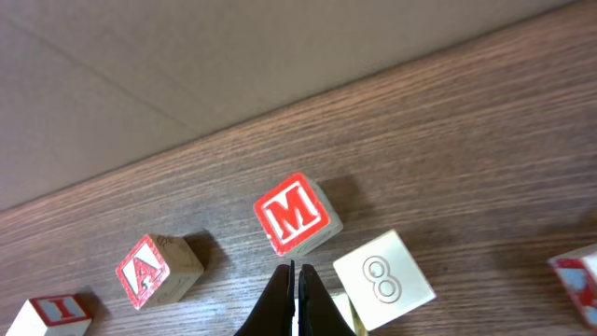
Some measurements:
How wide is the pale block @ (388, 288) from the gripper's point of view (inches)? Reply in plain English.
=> Width-wise, the pale block @ (388, 288) comes in at 1.2 in.
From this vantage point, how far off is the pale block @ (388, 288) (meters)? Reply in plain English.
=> The distance from the camera to the pale block @ (388, 288) is 0.120 m.
